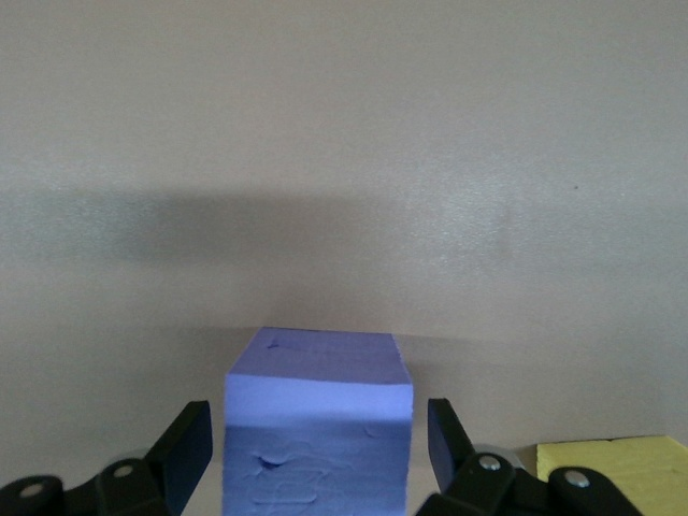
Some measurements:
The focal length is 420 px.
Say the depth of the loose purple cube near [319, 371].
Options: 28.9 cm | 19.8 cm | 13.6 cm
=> 13.6 cm
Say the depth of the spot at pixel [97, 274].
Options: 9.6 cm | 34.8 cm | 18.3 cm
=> 18.3 cm
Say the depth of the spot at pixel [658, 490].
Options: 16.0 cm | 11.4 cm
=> 16.0 cm
